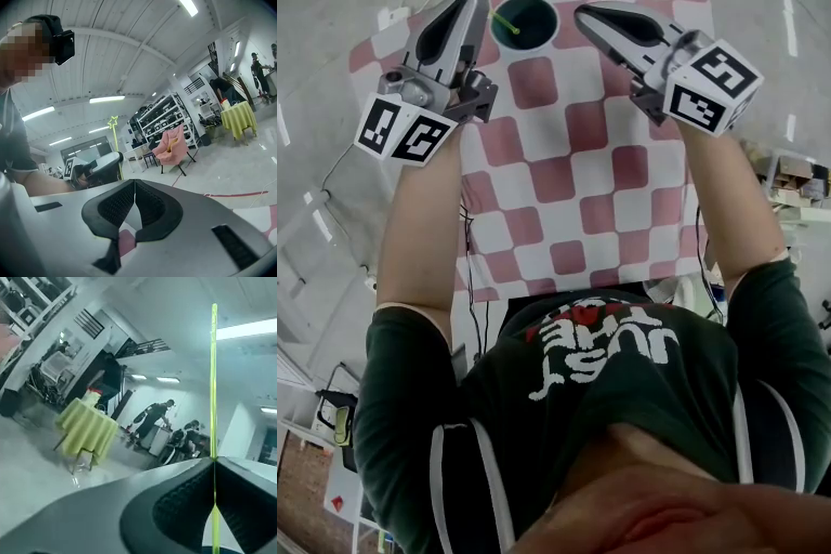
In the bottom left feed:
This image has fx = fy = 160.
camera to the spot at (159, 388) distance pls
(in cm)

Its depth is about 629.8 centimeters.

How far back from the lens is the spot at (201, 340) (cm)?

That's 296.0 centimeters.

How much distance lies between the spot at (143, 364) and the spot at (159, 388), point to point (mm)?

Approximately 1106 millimeters.

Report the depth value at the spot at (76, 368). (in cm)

492.6 centimeters or so.

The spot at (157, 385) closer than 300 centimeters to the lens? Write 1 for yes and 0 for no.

0

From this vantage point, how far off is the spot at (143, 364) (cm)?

I'd say 632.1 centimeters.

